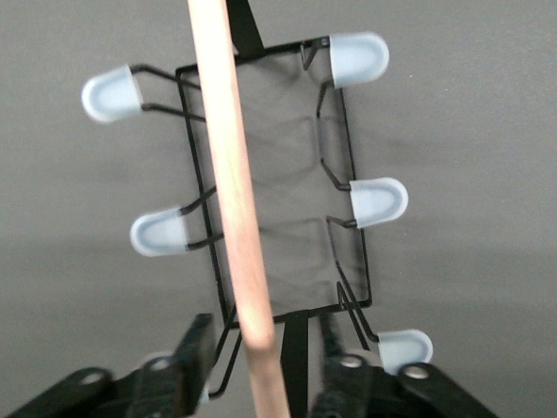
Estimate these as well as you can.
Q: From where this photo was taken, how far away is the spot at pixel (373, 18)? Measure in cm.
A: 29.1
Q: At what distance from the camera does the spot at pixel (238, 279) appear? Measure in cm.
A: 12.5
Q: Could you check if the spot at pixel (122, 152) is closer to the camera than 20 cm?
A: no
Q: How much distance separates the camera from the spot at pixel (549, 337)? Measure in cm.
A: 31.9
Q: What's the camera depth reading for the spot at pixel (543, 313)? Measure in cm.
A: 31.6
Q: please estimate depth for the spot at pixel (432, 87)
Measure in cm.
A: 29.6
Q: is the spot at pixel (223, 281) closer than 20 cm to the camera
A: no
